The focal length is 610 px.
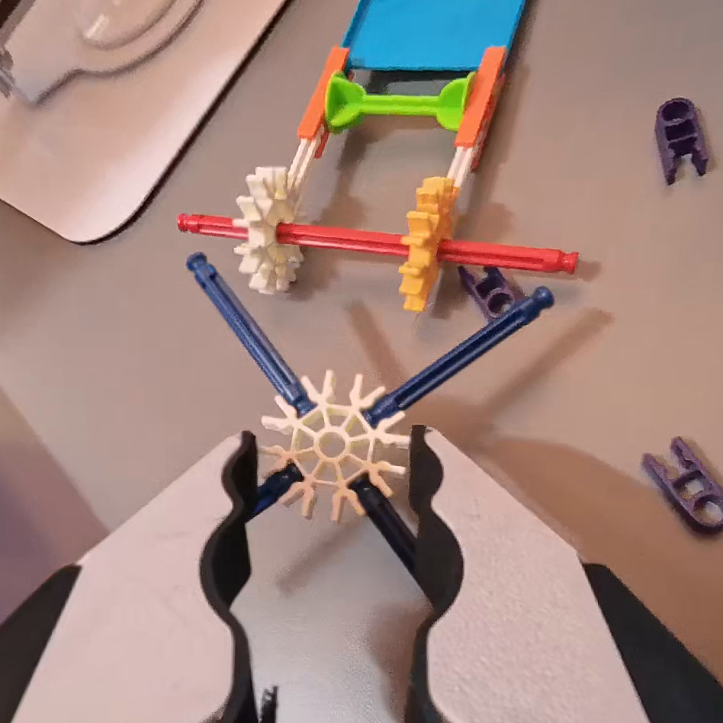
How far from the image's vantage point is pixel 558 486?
0.530 ft

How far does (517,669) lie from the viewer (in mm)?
70

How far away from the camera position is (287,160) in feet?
0.838

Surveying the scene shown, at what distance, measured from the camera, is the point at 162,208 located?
27.0 centimetres

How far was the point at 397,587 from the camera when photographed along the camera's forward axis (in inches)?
6.39

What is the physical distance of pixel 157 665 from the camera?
2.70 inches

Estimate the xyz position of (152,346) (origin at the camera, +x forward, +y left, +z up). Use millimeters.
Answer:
(238, 80, 2)

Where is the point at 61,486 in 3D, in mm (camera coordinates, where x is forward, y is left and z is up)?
(222, 114, -49)

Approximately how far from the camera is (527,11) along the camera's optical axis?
0.243 m

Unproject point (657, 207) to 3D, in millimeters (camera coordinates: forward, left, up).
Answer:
(191, -82, 39)

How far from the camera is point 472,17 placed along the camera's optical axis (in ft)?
0.798

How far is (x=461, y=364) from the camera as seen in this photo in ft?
0.513
